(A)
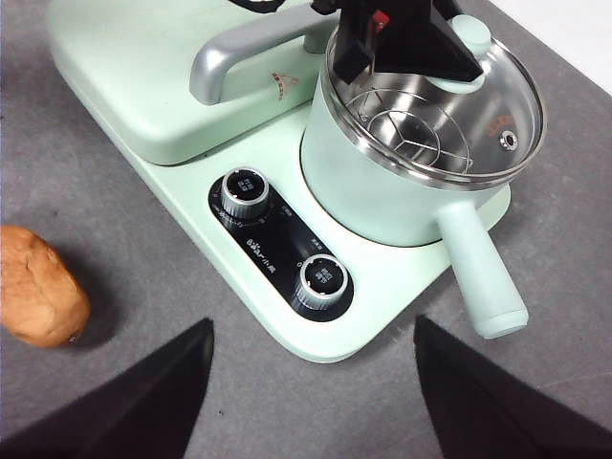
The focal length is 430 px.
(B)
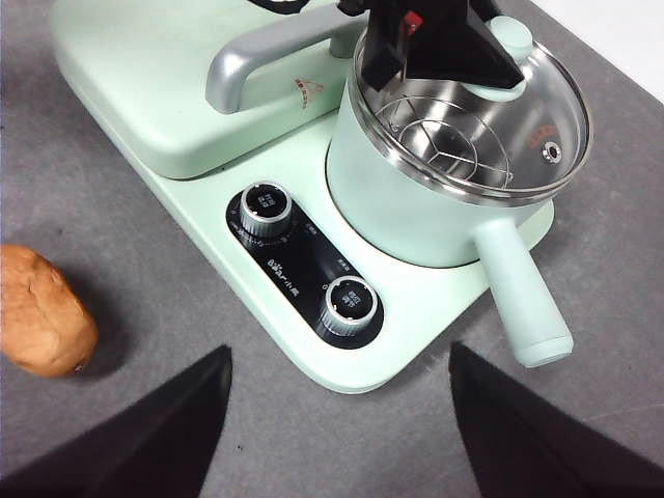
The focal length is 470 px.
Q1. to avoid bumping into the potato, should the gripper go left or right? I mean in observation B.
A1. right

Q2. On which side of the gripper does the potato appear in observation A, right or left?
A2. left

